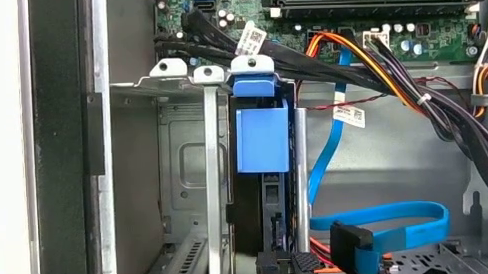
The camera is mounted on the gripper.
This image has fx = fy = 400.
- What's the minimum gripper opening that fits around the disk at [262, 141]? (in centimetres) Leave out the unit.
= 2.1
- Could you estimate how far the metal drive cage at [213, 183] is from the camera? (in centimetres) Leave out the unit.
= 16.6
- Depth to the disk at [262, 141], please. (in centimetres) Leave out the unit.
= 16.2
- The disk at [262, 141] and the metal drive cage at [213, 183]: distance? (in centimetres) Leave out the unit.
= 2.7
